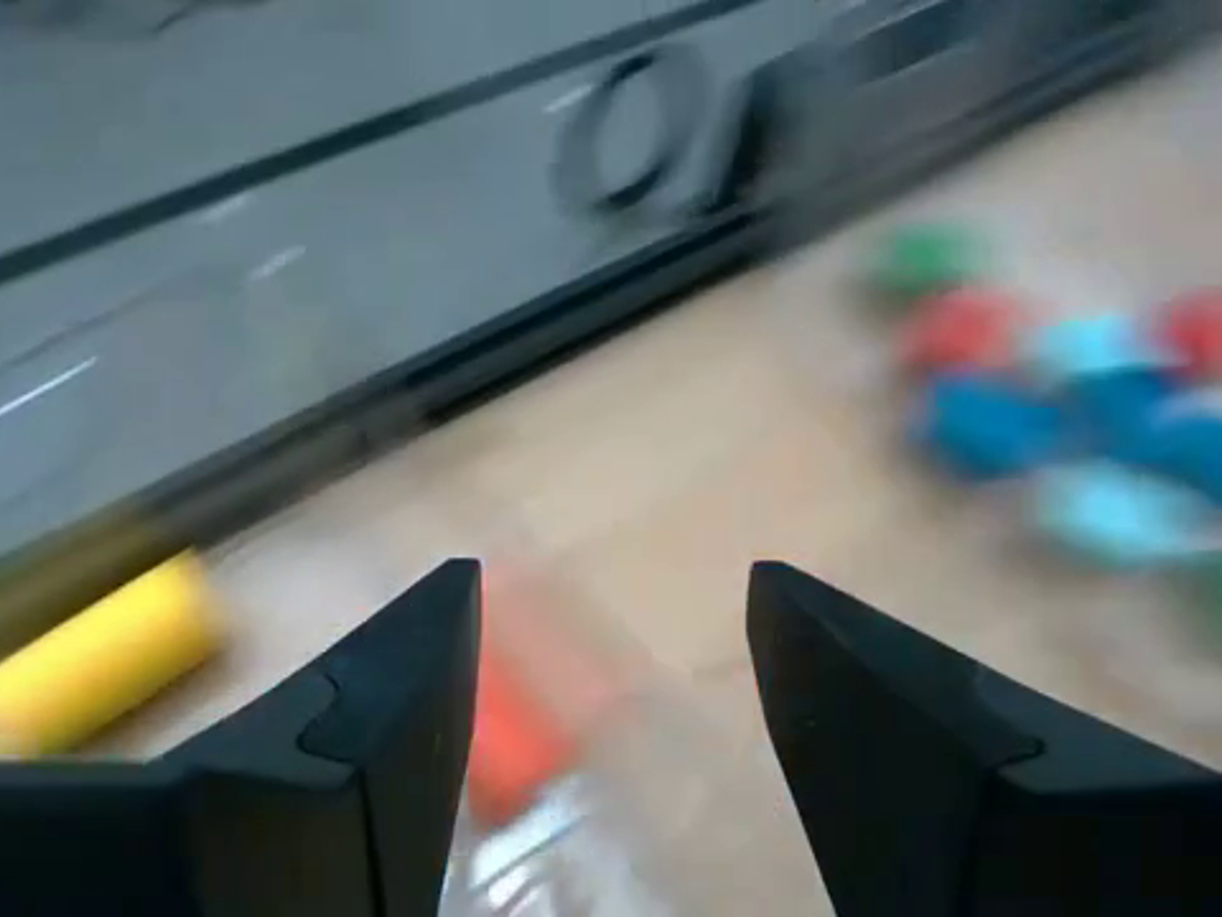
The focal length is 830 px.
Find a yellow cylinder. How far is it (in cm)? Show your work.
Pixel: (98, 666)
Endpoints: (69, 622), (126, 712)
Size in pixels = √((126 - 69)² + (712 - 622)²) = 107 px
True size ≈ 2.8 cm
Depth = focal length · true size / size in pixels = 830 · 2.8 / 107 = 21.7 cm
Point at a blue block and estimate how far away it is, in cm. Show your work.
Pixel: (991, 431)
Endpoints: (926, 409), (1054, 451)
Size in pixels = √((1054 - 926)² + (451 - 409)²) = 135 px
True size ≈ 4.5 cm
Depth = focal length · true size / size in pixels = 830 · 4.5 / 135 = 27.7 cm
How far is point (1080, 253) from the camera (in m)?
0.334
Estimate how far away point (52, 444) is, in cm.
26.6
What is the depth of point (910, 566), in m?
0.263
